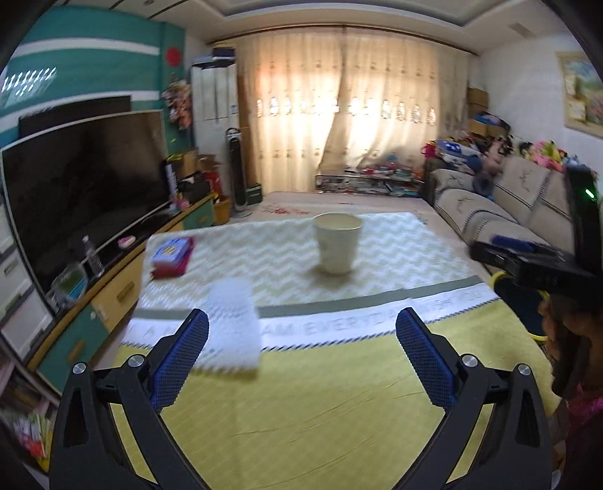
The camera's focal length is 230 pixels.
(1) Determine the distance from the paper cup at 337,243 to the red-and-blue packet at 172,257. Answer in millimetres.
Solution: About 278 millimetres
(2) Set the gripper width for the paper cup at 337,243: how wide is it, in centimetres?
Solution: About 6.1 centimetres
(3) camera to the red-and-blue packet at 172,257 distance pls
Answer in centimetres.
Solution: About 36.0 centimetres
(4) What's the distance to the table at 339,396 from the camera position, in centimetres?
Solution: About 19.1 centimetres
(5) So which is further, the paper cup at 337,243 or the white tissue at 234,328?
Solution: The paper cup
